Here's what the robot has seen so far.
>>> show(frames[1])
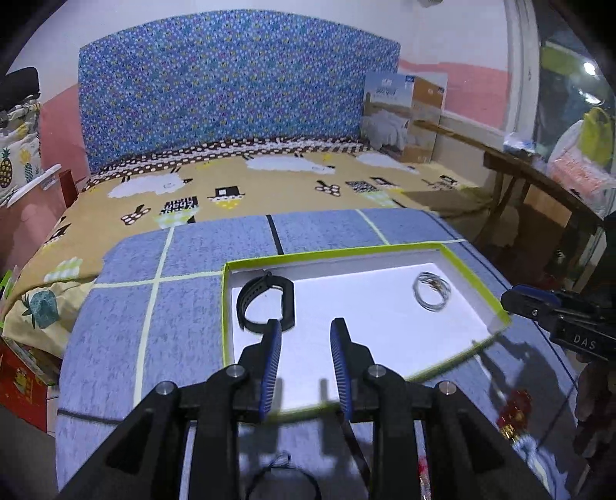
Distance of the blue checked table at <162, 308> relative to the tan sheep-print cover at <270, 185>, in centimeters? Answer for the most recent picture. 55.4 cm
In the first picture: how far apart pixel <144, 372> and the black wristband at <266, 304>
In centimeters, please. 13.5 cm
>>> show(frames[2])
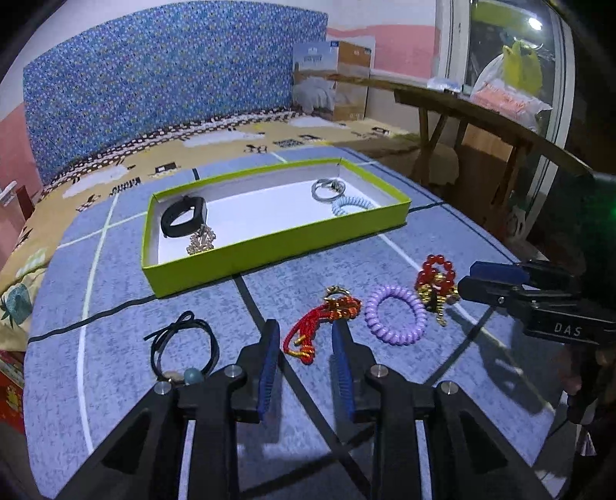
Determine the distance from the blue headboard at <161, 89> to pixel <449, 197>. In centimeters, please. 168.7 cm
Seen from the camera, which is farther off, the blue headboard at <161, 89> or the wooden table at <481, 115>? the blue headboard
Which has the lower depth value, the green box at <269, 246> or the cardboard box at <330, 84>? the green box
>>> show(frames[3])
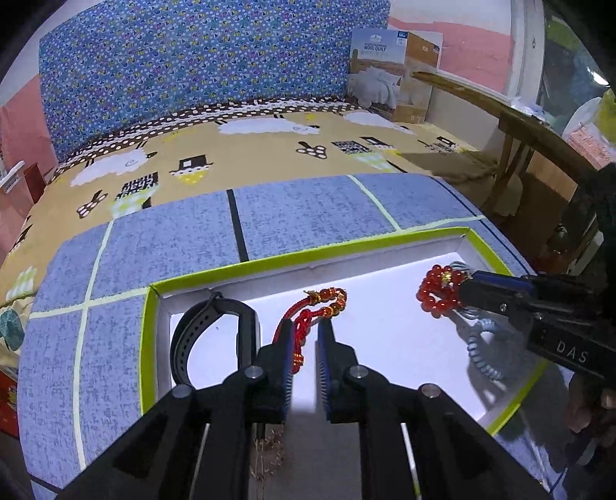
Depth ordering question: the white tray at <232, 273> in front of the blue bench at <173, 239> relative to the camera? yes
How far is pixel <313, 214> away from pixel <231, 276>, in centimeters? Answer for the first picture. 20.0 cm
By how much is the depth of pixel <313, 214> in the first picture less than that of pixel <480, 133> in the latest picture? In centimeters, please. 42.5 cm
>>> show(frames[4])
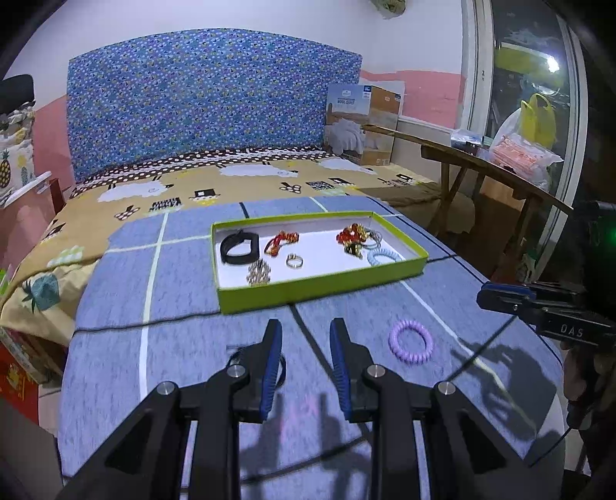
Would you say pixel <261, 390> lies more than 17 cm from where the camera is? no
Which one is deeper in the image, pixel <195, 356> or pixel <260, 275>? pixel <260, 275>
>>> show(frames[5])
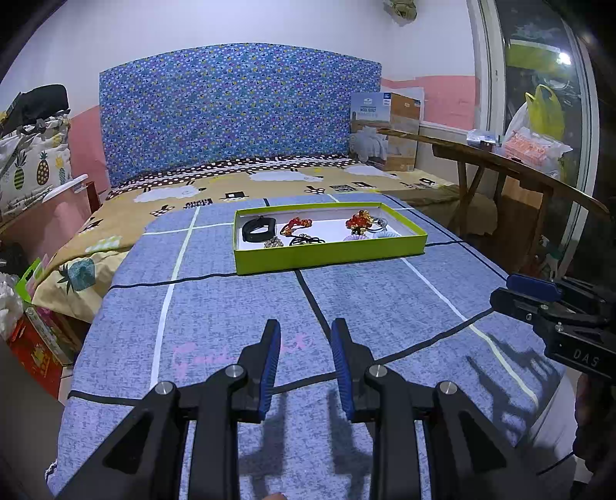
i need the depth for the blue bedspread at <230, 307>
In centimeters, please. 23.2 cm
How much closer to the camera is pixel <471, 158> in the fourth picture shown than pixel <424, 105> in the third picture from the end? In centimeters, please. 54.9 cm
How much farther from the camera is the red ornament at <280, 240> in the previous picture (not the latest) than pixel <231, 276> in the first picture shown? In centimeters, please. 10.4 cm
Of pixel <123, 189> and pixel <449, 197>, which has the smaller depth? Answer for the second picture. pixel <123, 189>
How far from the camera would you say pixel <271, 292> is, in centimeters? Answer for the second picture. 18.2 cm
